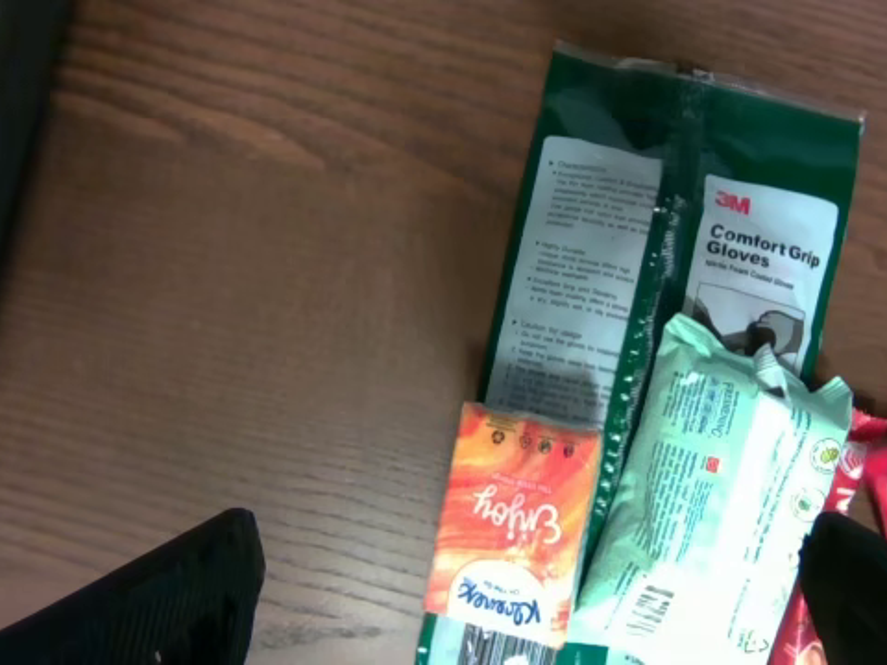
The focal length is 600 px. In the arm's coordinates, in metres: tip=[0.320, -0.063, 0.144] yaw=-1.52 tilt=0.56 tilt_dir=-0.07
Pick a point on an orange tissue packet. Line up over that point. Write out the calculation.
Orange tissue packet: pixel (516, 507)
Spot straight below the gripper: (500, 463)
Gap right in the image ≈ 0.005 m
Gap up in the image ≈ -0.014 m
Image right, in the arm's axes = (cos(yaw), sin(yaw)) = (cos(-1.52), sin(-1.52)) = (0.051, -0.999)
Image up, in the arm's axes = (-sin(yaw), cos(yaw)) = (0.999, 0.051)
Move = gap right × image right + gap up × image up = 0.005 × (0.051, -0.999) + (-0.014) × (0.999, 0.051) = (-0.014, -0.006) m
New position = tip + move = (0.320, -0.063) + (-0.014, -0.006) = (0.306, -0.069) m
Length of the move = √((-0.014)² + (-0.006)²) = 0.015 m
Already lined up (within 0.02 m)? 0.015 < 0.02, so yes
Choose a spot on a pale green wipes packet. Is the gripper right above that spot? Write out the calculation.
Pale green wipes packet: pixel (741, 435)
Spot straight below the gripper: (500, 463)
Gap right in the image ≈ 0.085 m
Gap up in the image ≈ 0.010 m
Image right, in the arm's axes = (cos(yaw), sin(yaw)) = (cos(-1.52), sin(-1.52)) = (0.051, -0.999)
Image up, in the arm's axes = (-sin(yaw), cos(yaw)) = (0.999, 0.051)
Move = gap right × image right + gap up × image up = 0.085 × (0.051, -0.999) + 0.010 × (0.999, 0.051) = (0.014, -0.084) m
New position = tip + move = (0.320, -0.063) + (0.014, -0.084) = (0.334, -0.147) m
Length of the move = √(0.014² + (-0.084)²) = 0.085 m
Lined up (within 0.02 m)? 0.085 ≥ 0.02, so no
